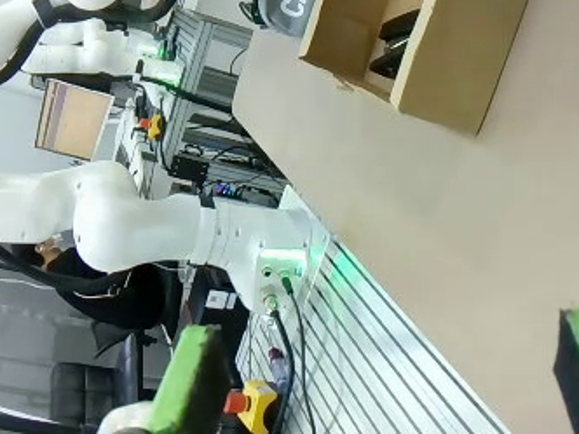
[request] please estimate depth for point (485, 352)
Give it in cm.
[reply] The distance from the camera to point (485, 352) is 45.3 centimeters.
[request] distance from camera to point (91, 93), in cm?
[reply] Looking through the camera, point (91, 93) is about 332.2 centimeters away.
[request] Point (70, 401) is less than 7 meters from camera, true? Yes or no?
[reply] Yes.
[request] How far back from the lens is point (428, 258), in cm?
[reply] The depth of point (428, 258) is 54.3 centimeters.
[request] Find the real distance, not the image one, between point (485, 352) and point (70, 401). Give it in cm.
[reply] distance from point (485, 352) to point (70, 401) is roughly 287.5 centimeters
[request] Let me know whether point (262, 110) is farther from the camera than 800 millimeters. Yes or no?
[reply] Yes.
